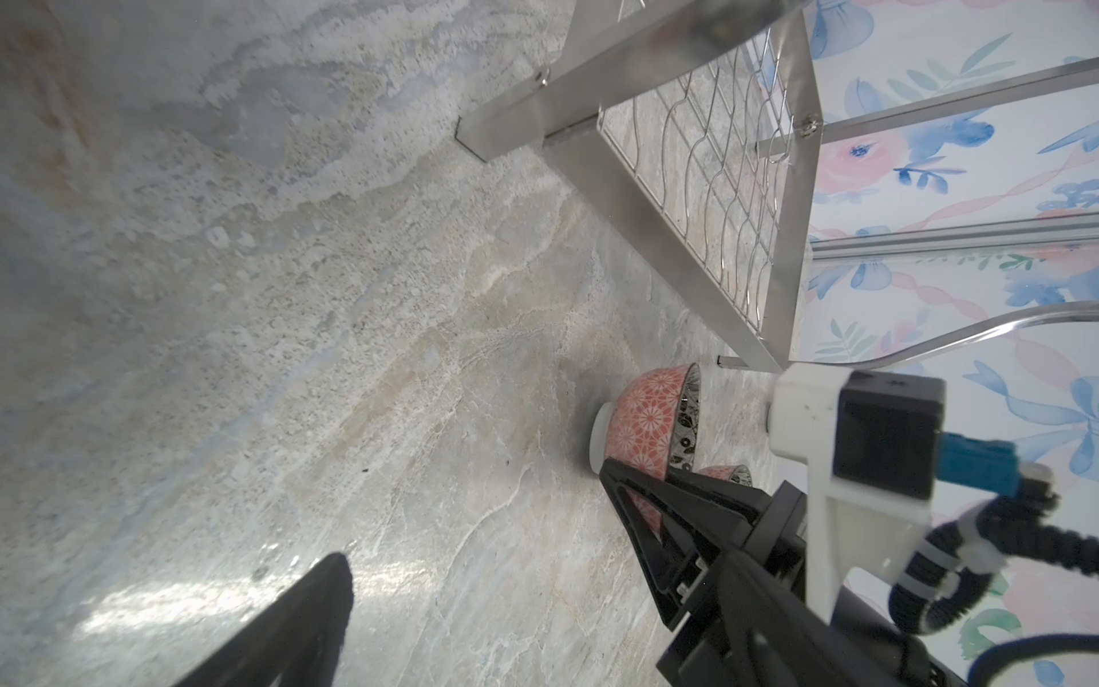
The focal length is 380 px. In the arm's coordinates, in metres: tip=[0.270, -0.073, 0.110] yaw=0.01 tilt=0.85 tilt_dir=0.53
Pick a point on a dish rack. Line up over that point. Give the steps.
Dish rack: pixel (673, 108)
Where the gripper would land: (369, 464)
Error right in the picture: about 0.261 m
Error up in the picture: about 0.226 m
Picture right, in the arm's axes = (cos(yaw), sin(yaw)) = (cos(0.01), sin(0.01)) = (1.000, 0.010)
Picture up, in the arm's axes = (-sin(yaw), cos(yaw)) = (-0.010, 1.000)
Move = error right * picture right + error up * picture up = 0.261 * (1.000, 0.010) + 0.226 * (-0.010, 1.000) = (0.259, 0.229) m
New position = tip + move = (0.270, -0.073) + (0.259, 0.229) = (0.529, 0.156) m
Distance to move = sqrt(0.259^2 + 0.229^2) = 0.346 m
Lined up before moving (within 0.02 m)? 0.346 >= 0.02, so no
